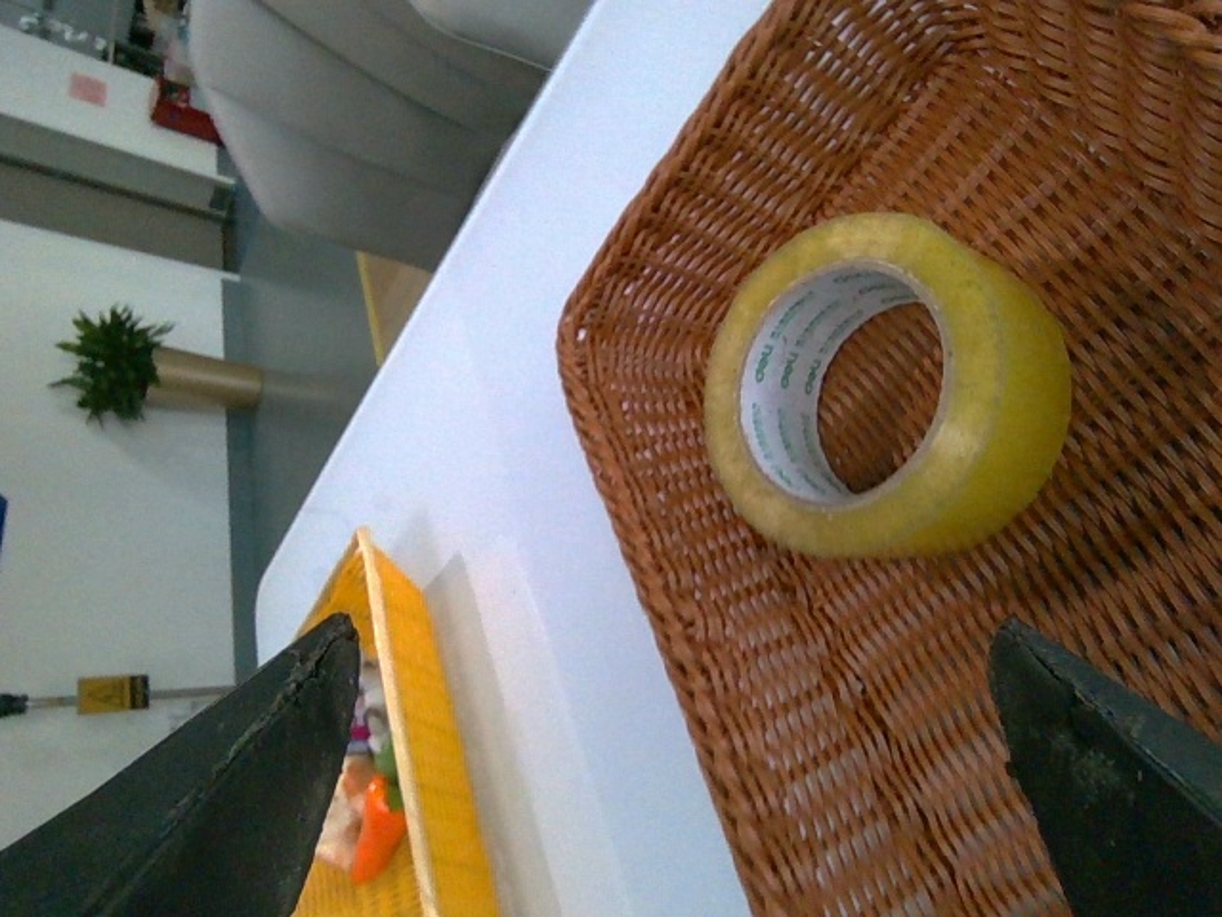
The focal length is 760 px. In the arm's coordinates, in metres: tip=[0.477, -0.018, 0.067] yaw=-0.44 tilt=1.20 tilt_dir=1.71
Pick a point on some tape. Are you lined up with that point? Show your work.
Tape: at (982, 463)
Where the gripper would land, going straight down: (1199, 708)
Error right in the image ≈ -0.020 m
Error up in the image ≈ 0.064 m
Image right, in the arm's axes = (cos(yaw), sin(yaw)) = (cos(-0.44), sin(-0.44)) = (0.905, -0.426)
Image up, in the arm's axes = (-sin(yaw), cos(yaw)) = (0.426, 0.905)
Move = error right × image right + error up × image up = -0.020 × (0.905, -0.426) + 0.064 × (0.426, 0.905) = (0.009, 0.066) m
Goal = tip + move = (0.477, -0.018) + (0.009, 0.066) = (0.486, 0.048) m
Length of the move = √(0.009² + 0.066²) = 0.067 m
Lined up (within 0.02 m)? 0.067 ≥ 0.02, so no
